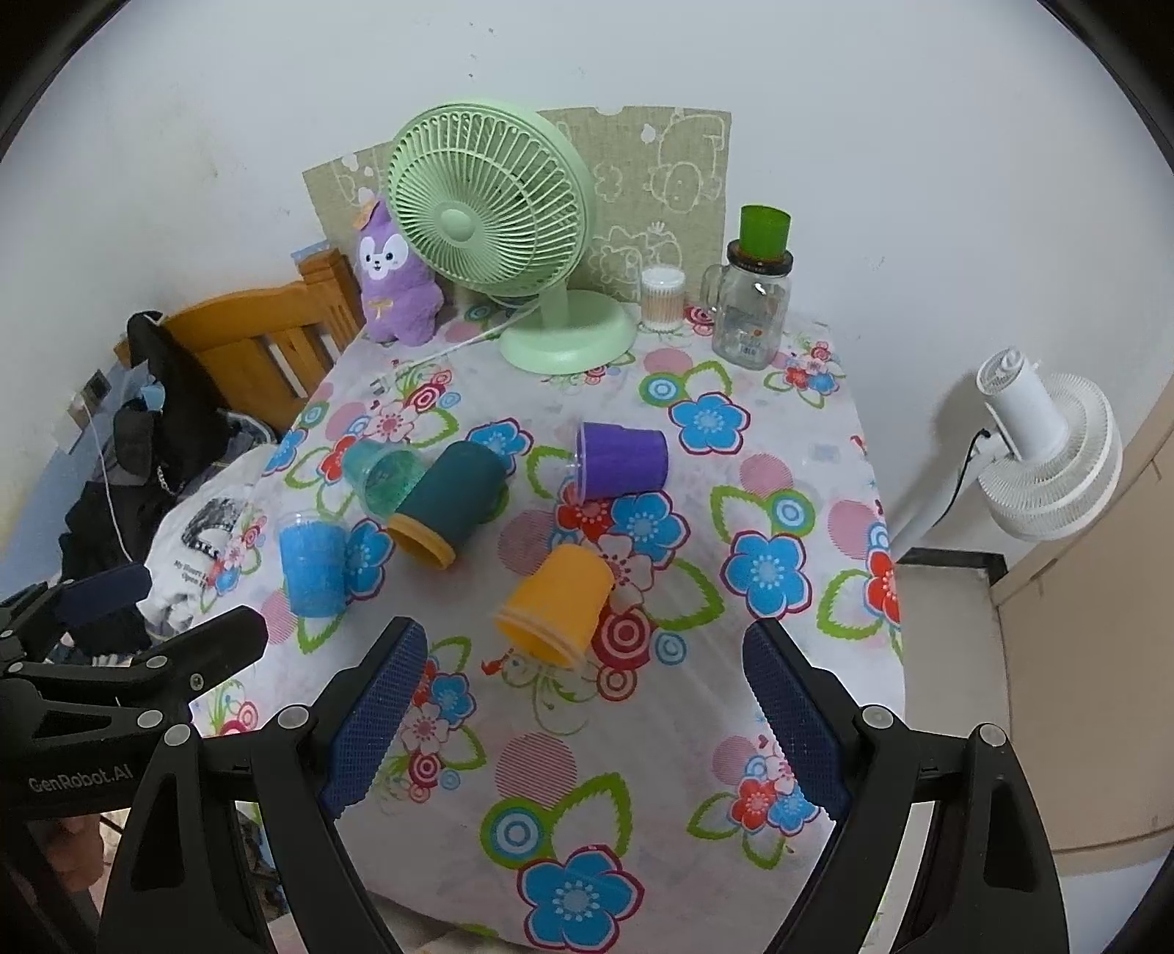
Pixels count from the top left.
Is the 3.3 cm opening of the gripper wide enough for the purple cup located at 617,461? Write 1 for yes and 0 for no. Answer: 0
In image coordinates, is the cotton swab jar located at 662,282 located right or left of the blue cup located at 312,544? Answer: right
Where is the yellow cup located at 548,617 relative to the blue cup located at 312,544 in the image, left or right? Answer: right
